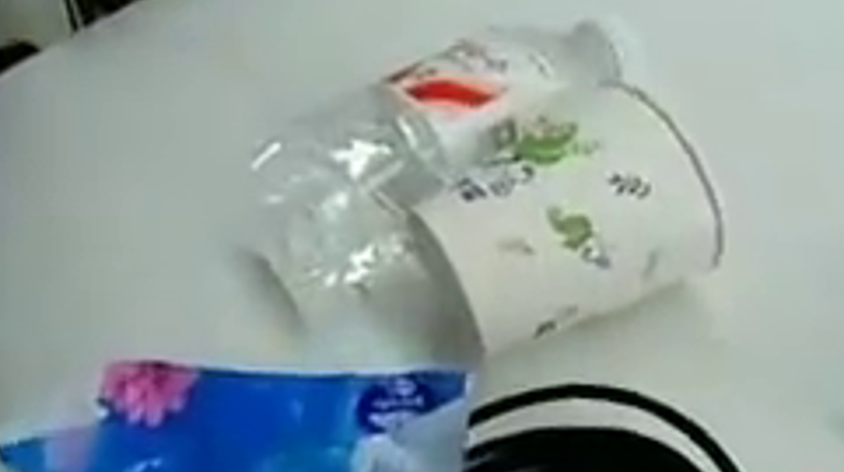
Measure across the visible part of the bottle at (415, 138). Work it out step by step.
Real size ≈ 14.1 cm
Endpoints: (264, 256), (552, 33)
Size in the image = √((552 - 264)² + (256 - 33)²) = 364 px
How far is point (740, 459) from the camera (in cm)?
18.7
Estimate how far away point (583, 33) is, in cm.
28.8
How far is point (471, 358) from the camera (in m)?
0.236
